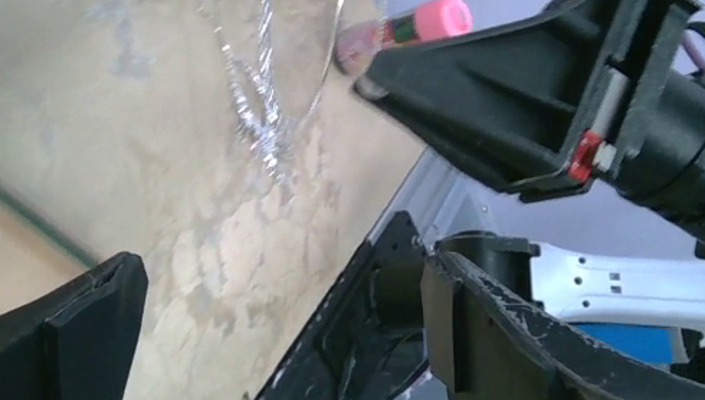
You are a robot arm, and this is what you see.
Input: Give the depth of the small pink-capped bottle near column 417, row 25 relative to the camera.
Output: 549 mm.
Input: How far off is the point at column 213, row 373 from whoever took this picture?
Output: 427 mm.
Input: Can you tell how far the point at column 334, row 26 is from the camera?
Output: 614 mm.
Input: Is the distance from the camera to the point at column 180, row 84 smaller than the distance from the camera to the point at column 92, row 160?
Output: No.
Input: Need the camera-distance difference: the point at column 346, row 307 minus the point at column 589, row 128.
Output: 309 mm.
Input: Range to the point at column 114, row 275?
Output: 124 mm.
